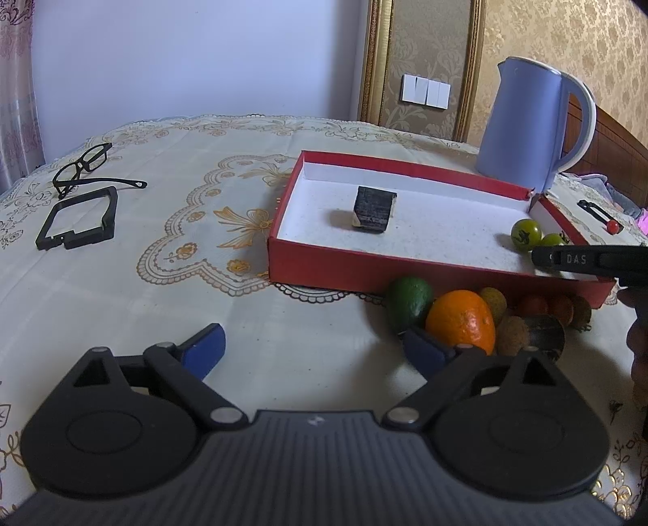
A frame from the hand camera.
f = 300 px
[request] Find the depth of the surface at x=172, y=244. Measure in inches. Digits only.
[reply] 8.7
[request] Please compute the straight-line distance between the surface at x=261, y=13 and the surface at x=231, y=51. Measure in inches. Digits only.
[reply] 6.2
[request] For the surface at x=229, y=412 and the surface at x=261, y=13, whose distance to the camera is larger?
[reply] surface at x=261, y=13
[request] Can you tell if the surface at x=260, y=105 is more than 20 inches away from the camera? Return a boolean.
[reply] true
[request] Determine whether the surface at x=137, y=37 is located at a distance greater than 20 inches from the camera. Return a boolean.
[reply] true
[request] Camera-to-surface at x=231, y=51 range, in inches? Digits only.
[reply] 29.6
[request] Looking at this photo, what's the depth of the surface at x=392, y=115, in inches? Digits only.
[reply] 33.9
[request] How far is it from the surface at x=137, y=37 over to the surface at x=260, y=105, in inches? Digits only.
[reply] 20.1
